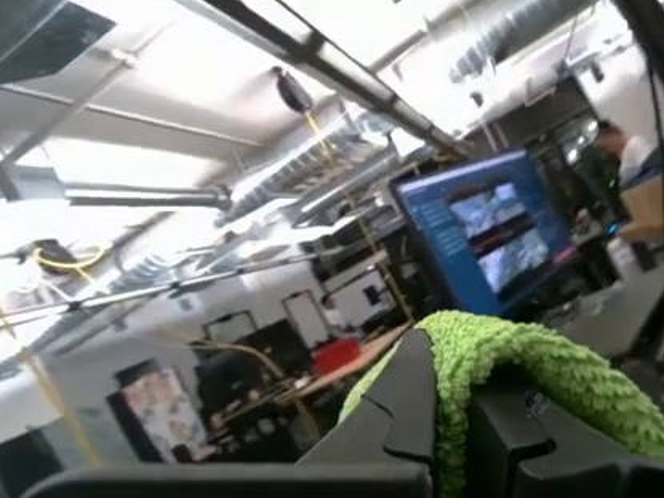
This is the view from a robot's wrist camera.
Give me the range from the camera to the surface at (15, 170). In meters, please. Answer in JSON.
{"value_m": 3.594}
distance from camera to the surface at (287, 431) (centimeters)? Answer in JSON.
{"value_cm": 447.6}
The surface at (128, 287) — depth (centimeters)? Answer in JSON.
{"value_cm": 547.7}
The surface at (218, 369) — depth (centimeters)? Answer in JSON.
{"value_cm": 464.3}
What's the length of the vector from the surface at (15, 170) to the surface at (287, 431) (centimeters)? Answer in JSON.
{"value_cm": 276.8}
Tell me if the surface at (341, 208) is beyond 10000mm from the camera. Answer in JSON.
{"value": false}
